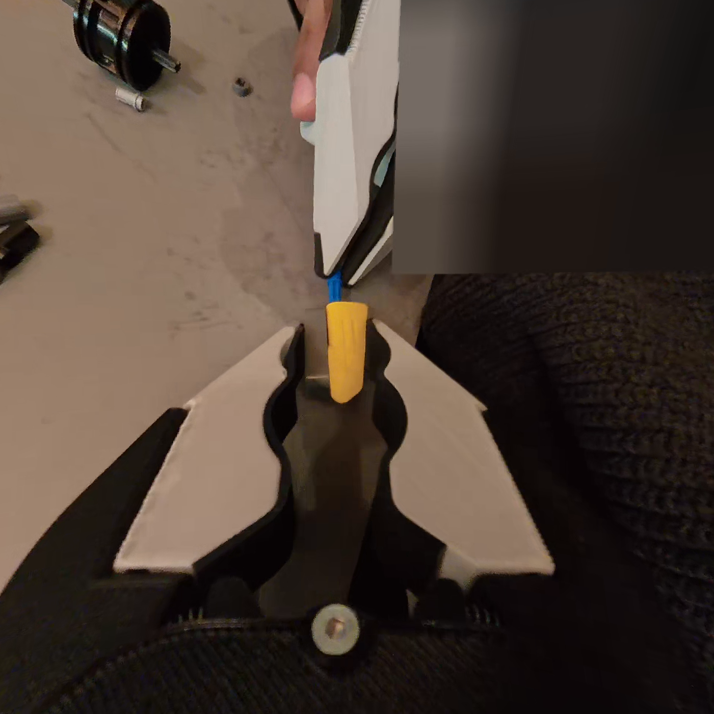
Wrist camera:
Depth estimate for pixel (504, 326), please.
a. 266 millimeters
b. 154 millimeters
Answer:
b.
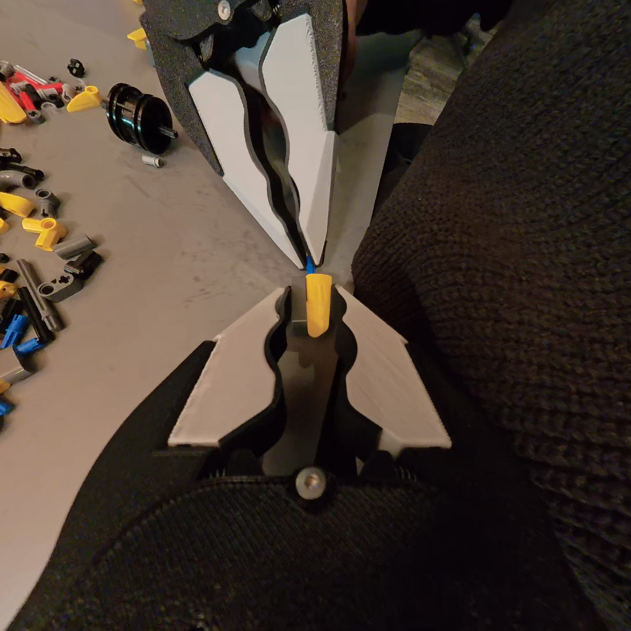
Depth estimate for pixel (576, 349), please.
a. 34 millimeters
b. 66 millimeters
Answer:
b.
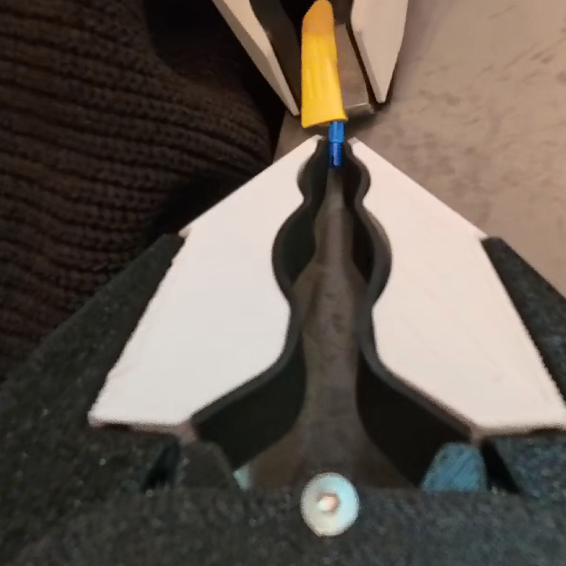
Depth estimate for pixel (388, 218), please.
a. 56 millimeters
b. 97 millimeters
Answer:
b.
